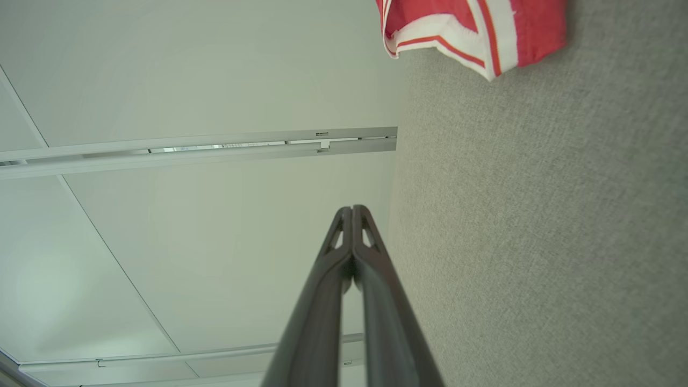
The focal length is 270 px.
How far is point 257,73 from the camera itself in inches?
26.08

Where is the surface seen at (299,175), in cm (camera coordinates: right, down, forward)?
(-13.3, -5.5, 80.7)

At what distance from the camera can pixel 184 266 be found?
36.17 inches

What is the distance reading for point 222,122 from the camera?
2.345ft

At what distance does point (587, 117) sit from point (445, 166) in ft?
0.444

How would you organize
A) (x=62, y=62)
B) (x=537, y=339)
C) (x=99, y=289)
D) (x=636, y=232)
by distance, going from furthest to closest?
(x=99, y=289) → (x=62, y=62) → (x=537, y=339) → (x=636, y=232)

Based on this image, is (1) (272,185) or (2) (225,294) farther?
(2) (225,294)

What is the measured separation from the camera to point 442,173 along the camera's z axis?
10.29 inches

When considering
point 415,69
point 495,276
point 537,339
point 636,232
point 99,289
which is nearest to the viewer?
point 636,232

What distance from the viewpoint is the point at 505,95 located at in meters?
0.171

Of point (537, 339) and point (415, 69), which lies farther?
point (415, 69)

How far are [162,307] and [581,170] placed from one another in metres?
1.289

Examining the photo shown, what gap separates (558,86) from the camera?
0.133 metres

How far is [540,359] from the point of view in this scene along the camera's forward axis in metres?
0.155

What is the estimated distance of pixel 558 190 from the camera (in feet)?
0.454

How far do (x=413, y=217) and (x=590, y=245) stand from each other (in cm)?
22.5

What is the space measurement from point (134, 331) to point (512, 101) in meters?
1.471

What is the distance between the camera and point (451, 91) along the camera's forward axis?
9.41 inches

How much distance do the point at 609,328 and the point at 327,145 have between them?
70.2 cm

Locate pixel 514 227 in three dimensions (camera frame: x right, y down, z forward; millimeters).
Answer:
(110, 22, 170)

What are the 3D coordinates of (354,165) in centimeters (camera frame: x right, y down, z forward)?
(3.5, -8.4, 80.9)

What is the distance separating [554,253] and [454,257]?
10.5 cm

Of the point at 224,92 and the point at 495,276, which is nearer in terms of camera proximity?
the point at 495,276
